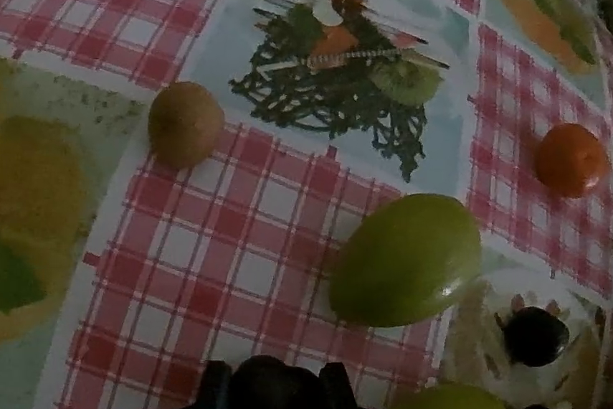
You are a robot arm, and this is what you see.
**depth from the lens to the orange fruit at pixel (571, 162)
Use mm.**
That's 165 mm.

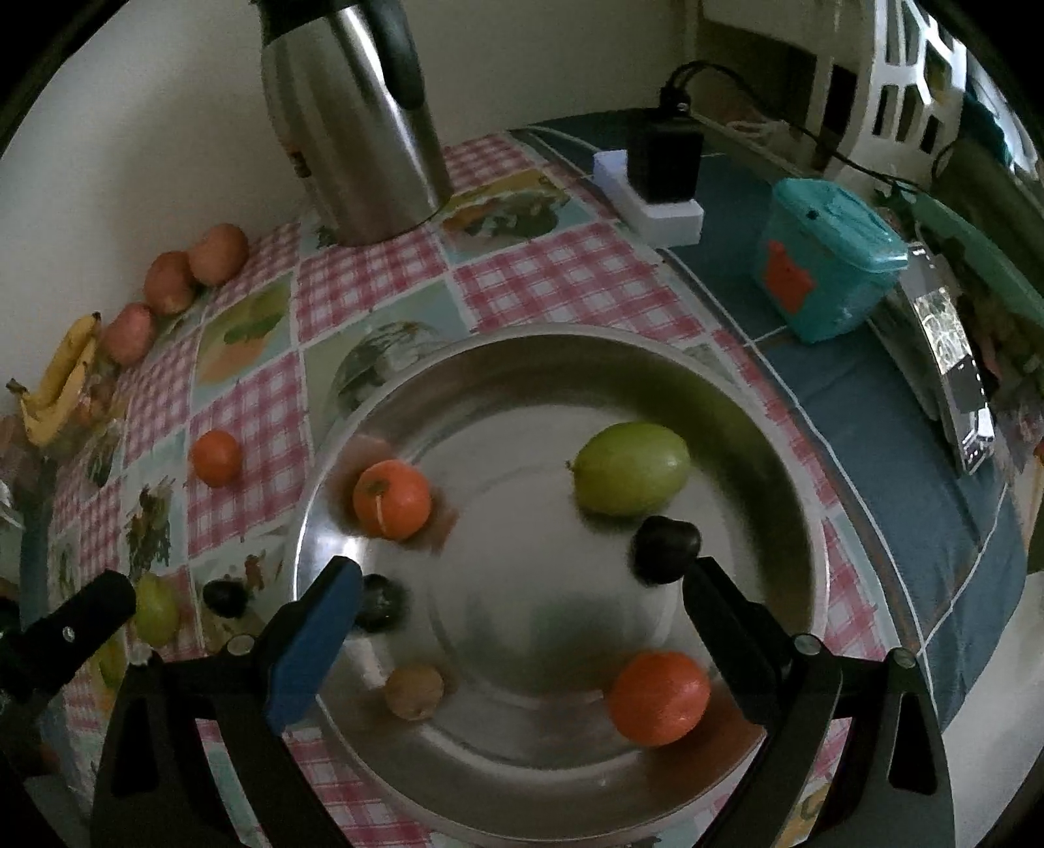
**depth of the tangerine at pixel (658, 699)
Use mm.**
That's 115 mm.

